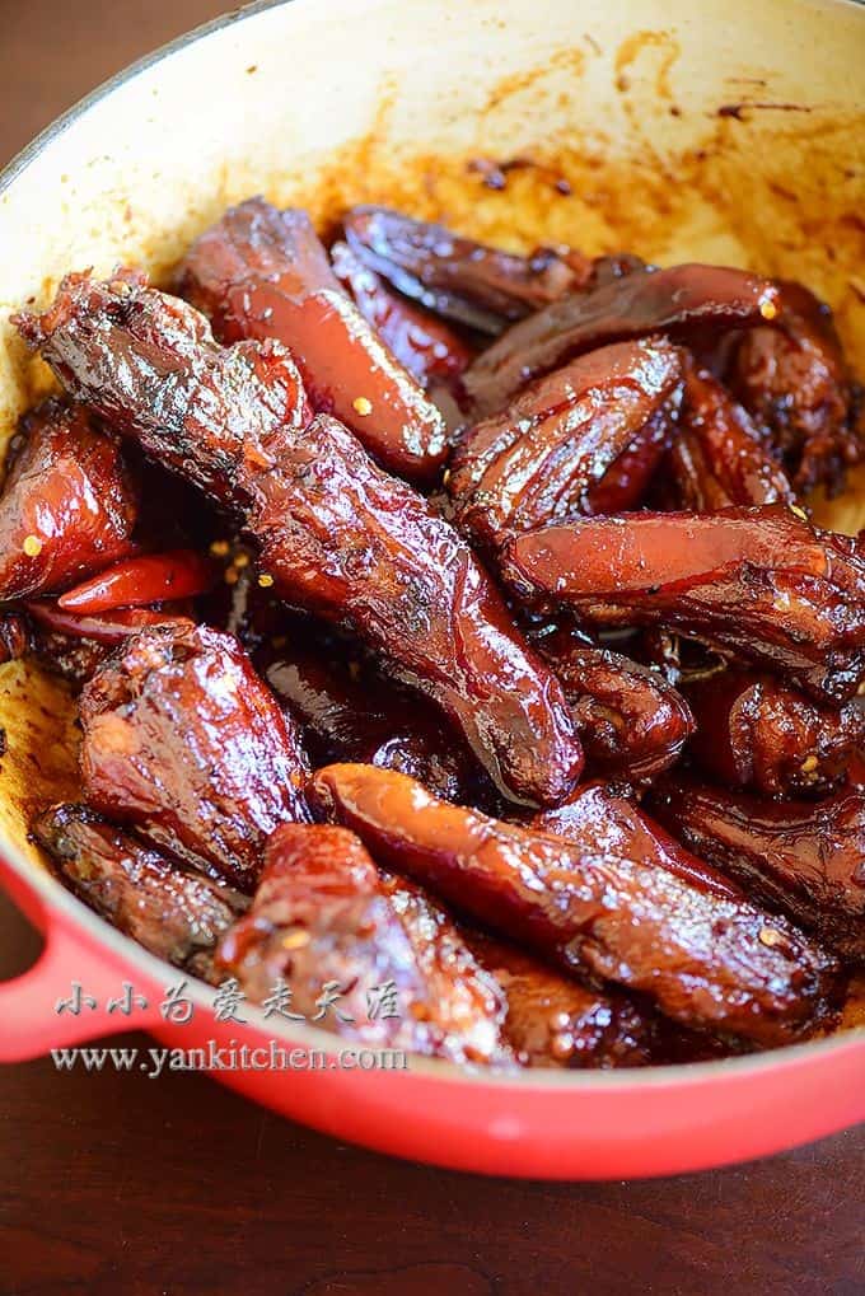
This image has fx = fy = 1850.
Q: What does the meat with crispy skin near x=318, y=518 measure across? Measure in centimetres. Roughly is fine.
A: It measures about 4cm.
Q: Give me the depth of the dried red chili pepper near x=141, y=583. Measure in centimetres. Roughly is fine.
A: Maybe 45cm.
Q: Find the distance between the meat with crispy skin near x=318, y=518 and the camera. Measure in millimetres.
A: I'd say 429mm.
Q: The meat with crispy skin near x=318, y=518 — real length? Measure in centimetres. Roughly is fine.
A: It's about 17cm long.
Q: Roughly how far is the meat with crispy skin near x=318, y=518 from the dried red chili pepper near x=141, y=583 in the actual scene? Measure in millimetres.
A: Roughly 50mm.
